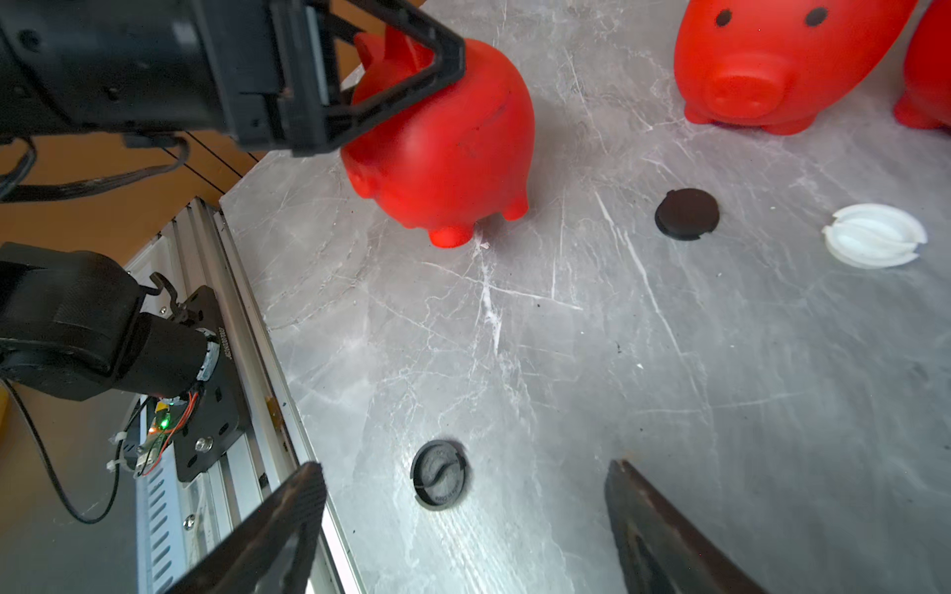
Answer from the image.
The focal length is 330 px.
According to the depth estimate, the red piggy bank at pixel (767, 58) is 17.0cm from the camera.
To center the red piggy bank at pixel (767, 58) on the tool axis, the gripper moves 15.3cm right and 11.1cm up.
